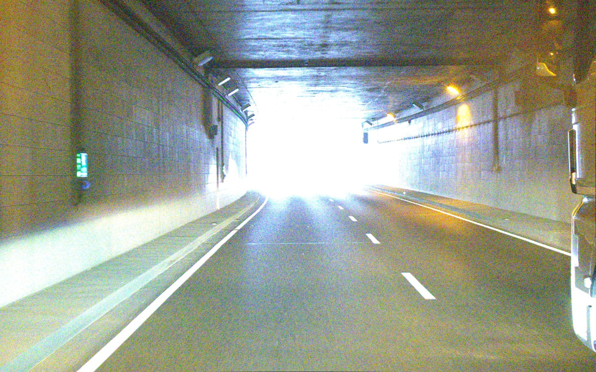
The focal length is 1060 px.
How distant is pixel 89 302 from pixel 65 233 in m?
1.90

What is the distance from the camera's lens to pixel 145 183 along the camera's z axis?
18491 millimetres

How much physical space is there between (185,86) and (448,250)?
26.5ft

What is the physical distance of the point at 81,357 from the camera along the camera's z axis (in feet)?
28.2

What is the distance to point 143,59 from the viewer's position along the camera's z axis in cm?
1846

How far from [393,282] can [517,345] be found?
4.97m

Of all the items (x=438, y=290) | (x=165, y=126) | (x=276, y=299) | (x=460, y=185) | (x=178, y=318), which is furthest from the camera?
(x=460, y=185)

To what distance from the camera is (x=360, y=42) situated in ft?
87.8

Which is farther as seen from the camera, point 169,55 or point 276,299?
point 169,55

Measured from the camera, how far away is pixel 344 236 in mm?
23216

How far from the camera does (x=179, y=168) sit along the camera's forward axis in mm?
23196

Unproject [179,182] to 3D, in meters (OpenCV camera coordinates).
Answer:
(-2.54, 0.00, 23.13)

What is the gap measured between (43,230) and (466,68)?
79.2 feet

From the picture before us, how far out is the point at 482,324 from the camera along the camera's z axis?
10497mm

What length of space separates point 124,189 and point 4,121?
20.9 ft

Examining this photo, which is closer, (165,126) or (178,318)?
(178,318)

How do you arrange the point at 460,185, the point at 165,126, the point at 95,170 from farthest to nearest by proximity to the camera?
the point at 460,185, the point at 165,126, the point at 95,170

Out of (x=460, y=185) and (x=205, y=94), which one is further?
(x=460, y=185)

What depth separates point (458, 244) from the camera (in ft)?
68.7

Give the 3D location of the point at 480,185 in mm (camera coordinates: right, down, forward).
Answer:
(6592, 101, 38061)

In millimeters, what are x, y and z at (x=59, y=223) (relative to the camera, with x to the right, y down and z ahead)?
(-2745, 475, 12349)

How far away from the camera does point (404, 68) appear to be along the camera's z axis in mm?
32606

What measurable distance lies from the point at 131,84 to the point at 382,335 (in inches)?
341
